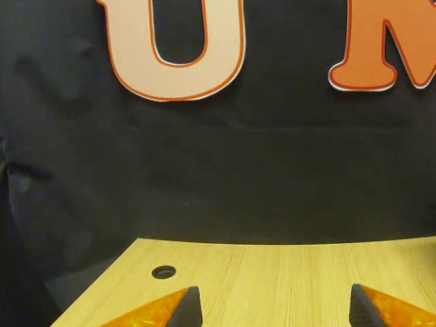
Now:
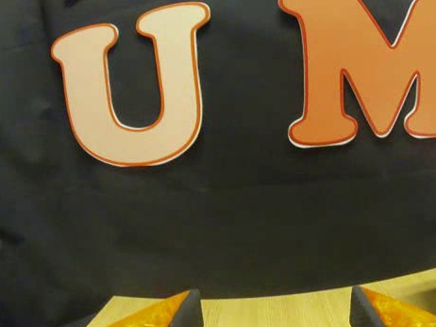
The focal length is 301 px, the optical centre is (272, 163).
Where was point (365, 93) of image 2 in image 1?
[406, 45]
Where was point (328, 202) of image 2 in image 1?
[362, 149]
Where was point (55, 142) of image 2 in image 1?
[93, 80]
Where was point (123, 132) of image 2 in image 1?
[164, 68]
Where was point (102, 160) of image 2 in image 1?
[140, 95]
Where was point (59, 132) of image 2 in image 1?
[98, 70]
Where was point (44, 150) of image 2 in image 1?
[82, 87]
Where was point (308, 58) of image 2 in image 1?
[352, 7]
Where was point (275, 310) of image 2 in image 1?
[297, 258]
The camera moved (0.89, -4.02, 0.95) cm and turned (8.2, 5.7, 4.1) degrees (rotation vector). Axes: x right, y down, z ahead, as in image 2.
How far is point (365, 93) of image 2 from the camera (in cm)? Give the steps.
Match in image 1: (406, 45)
Lens distortion: too large to triangulate
Estimated depth ≈ 46.1 cm
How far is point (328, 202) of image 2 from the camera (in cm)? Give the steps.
Match in image 1: (362, 149)
Lens distortion: too large to triangulate
Estimated depth ≈ 52.6 cm
